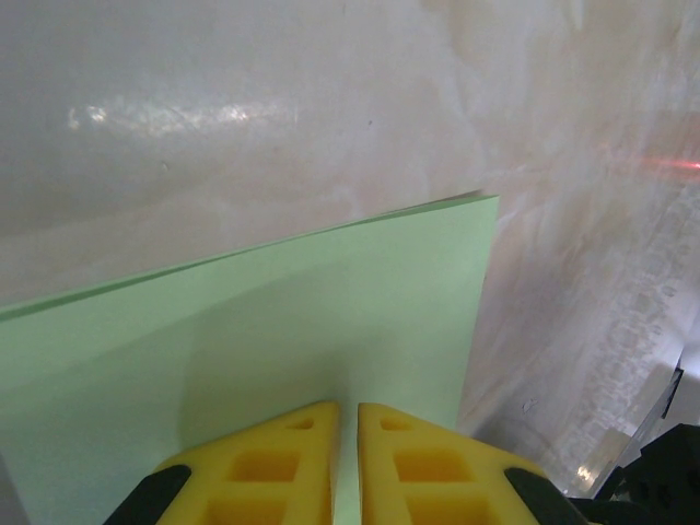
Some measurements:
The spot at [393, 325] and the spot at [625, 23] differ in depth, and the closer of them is the spot at [393, 325].
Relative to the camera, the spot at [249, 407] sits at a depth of 8 cm.
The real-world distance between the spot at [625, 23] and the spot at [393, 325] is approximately 12 cm.
